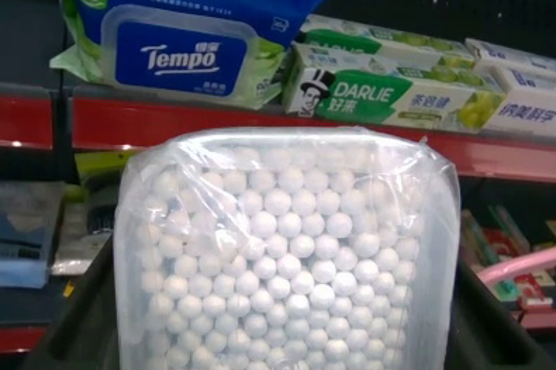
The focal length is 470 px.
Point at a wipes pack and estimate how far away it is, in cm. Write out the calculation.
Location: (183, 42)
Opposite edges: (78, 47), (287, 47)
Size in pixels = 287 - 78 = 209 px
Real size: about 16.1 cm
Distance from the camera = focal length * real size / size in pixels = 470 * 16.1 / 209 = 36.2 cm
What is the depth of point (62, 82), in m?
0.383
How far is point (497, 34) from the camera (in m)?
0.709
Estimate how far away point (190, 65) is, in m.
0.360
